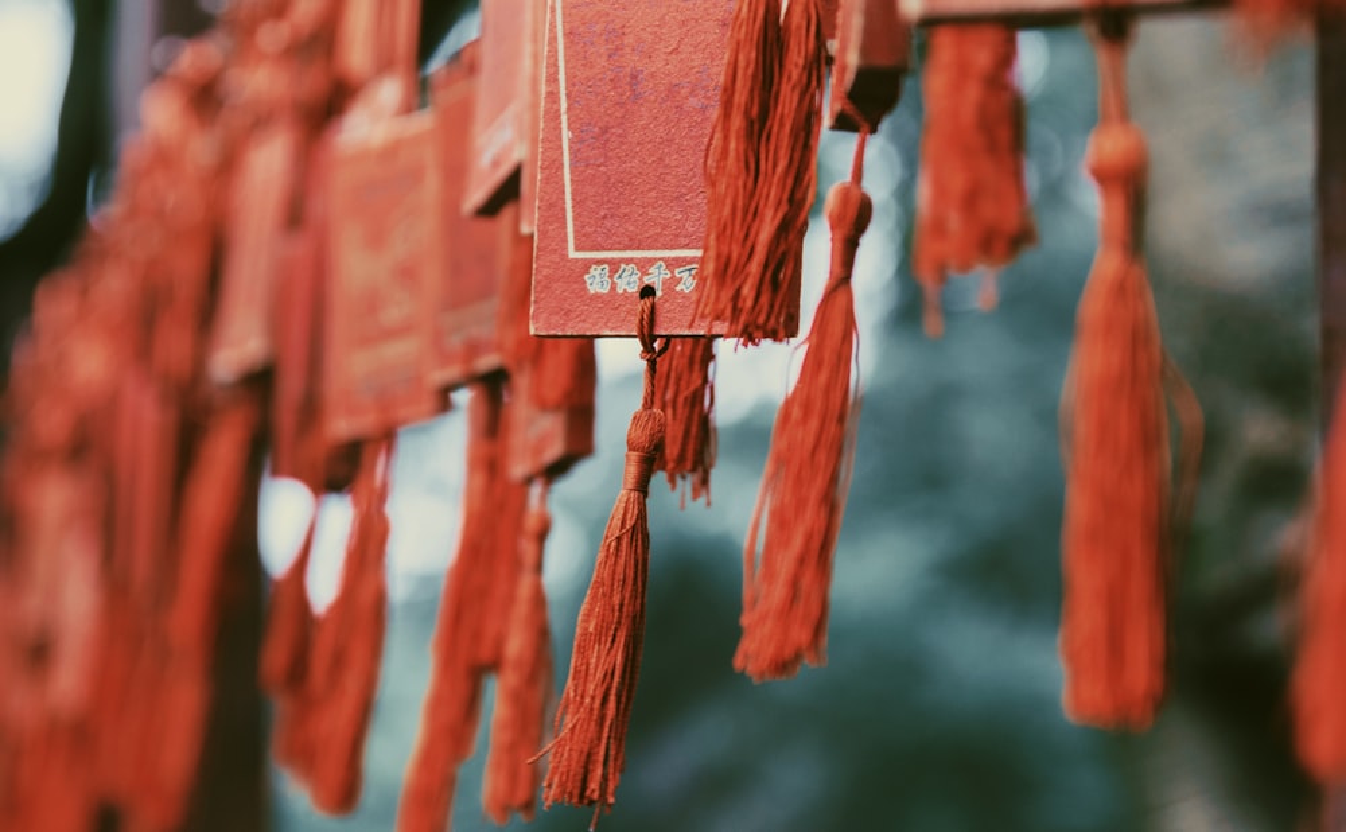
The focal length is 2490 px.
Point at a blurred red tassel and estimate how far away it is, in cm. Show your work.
Pixel: (1115, 450)
Edges: (1115, 724), (1120, 24)
Size in the image = sqrt((1120 - 1115)^2 + (724 - 24)^2) = 700 px
True size ≈ 13.5 cm
Depth = focal length * true size / size in the image = 2490 * 13.5 / 700 = 48.0 cm
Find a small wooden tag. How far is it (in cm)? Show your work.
Pixel: (463, 236)
Edges: (458, 55), (466, 381)
Size in the image = sqrt((466 - 458)^2 + (381 - 55)^2) = 326 px
True size ≈ 8.3 cm
Depth = focal length * true size / size in the image = 2490 * 8.3 / 326 = 63.4 cm
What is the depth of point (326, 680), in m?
0.69
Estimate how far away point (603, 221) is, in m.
0.49
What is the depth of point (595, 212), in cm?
49.5
